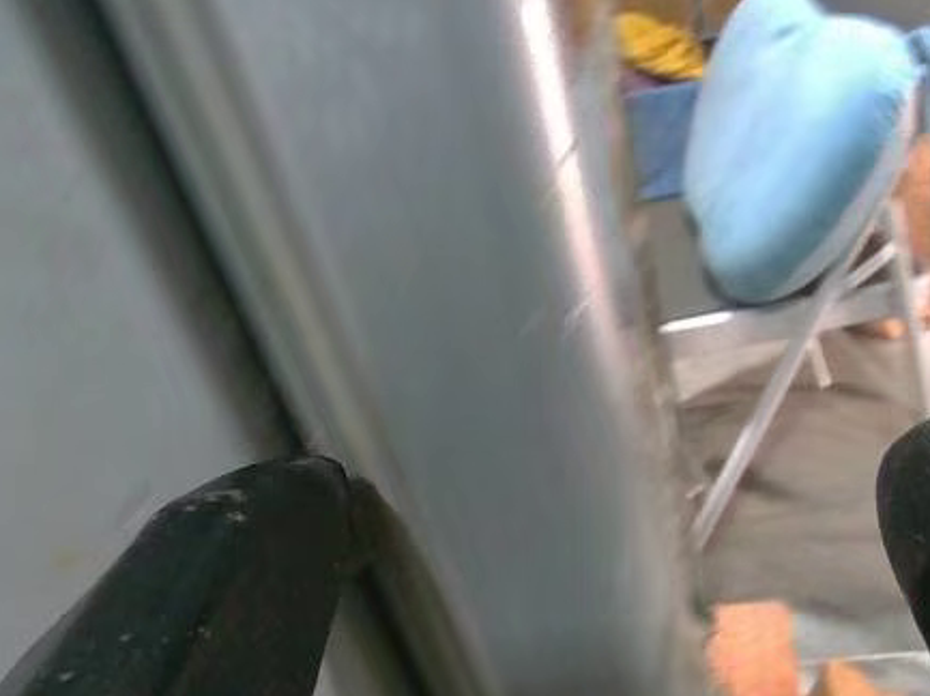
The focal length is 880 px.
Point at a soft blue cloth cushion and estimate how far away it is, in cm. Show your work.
Pixel: (795, 136)
Edges: (723, 292), (849, 17)
Size in the image = √((849 - 723)² + (292 - 17)²) = 302 px
Actual size ≈ 29.7 cm
Depth = focal length × actual size / size in the image = 880 × 29.7 / 302 = 86.5 cm
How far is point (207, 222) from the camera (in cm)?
8.5
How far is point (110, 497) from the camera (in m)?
0.096
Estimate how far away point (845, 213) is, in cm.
84.5
